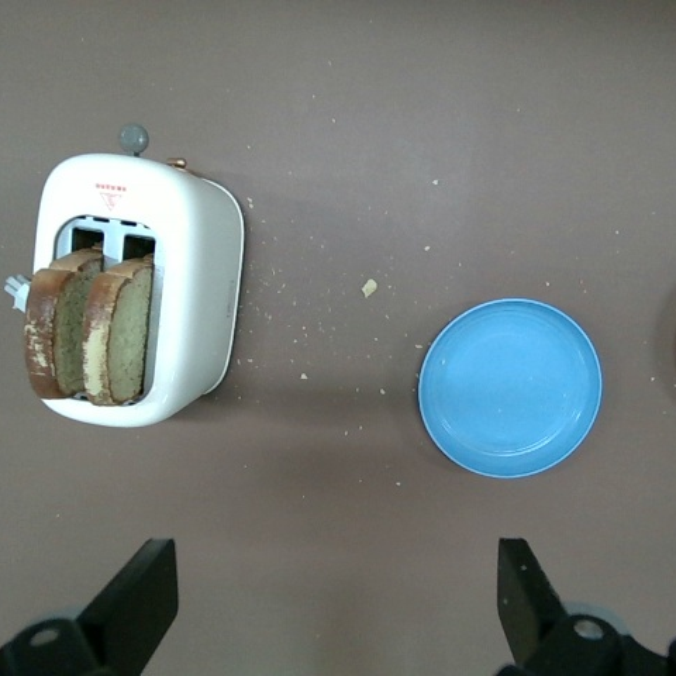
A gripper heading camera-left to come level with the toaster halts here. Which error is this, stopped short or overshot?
stopped short
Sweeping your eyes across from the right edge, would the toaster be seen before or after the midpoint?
after
